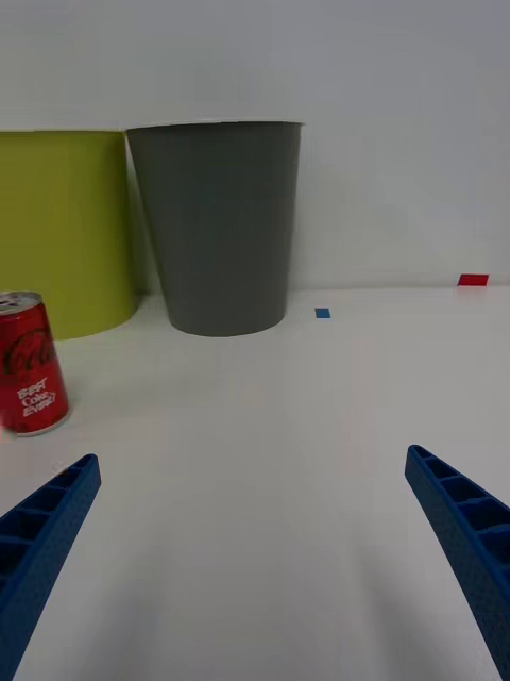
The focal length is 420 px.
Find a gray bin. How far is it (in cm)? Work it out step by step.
Location: (220, 218)
Edge pixels: (214, 123), (214, 335)
Size in the image = 335 - 123 = 212 px
Actual size ~ 22.7 cm
Distance = focal length * actual size / size in the image = 420 * 22.7 / 212 = 45.0 cm
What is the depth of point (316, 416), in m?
0.346
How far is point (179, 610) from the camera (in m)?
0.200
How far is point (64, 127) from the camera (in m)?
0.562
